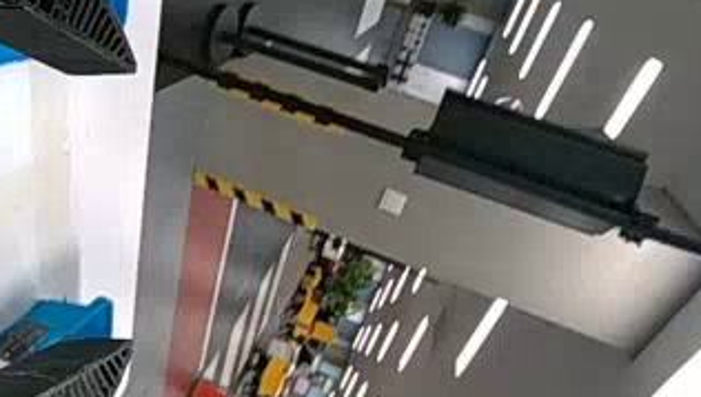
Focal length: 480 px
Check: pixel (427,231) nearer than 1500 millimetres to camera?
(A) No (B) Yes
(A) No
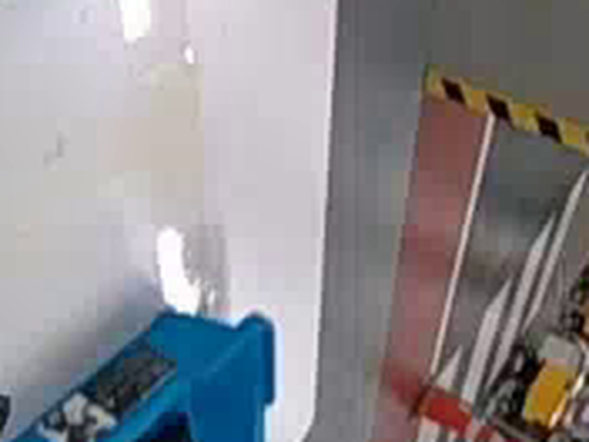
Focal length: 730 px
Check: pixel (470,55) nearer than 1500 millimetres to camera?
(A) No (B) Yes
(A) No
